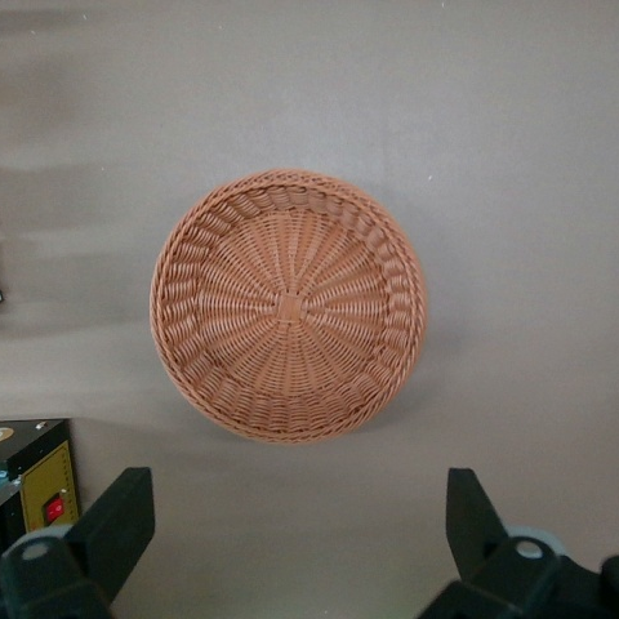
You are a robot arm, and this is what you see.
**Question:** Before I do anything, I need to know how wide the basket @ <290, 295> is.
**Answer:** Maybe 11.4 in.

